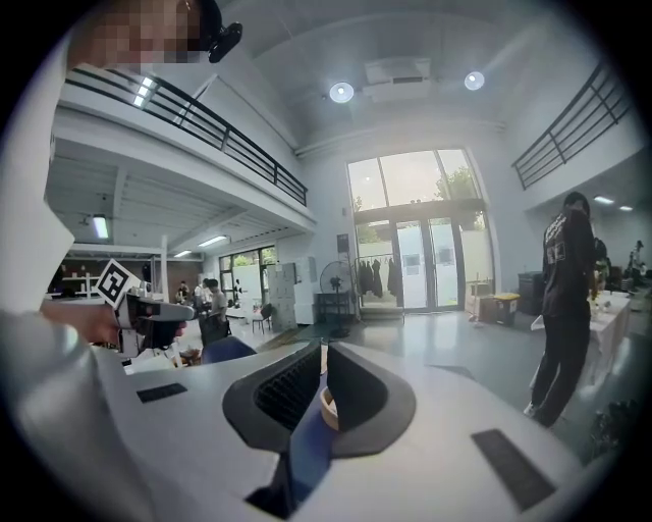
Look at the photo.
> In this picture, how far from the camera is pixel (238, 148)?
212 centimetres
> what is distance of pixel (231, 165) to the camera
166 centimetres
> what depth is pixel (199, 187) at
142 centimetres
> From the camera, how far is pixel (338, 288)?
288 centimetres
